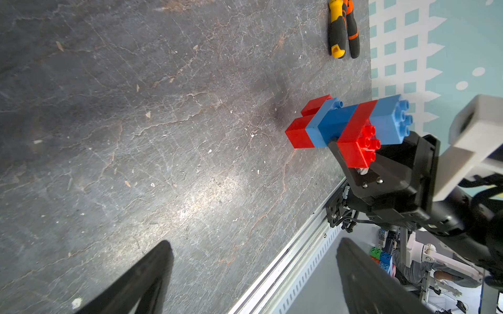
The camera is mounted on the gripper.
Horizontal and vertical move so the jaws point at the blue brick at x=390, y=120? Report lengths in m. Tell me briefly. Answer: Just 0.123 metres right and 0.041 metres up.
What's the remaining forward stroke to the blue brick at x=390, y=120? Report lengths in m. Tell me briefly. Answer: About 0.090 metres, forward only.
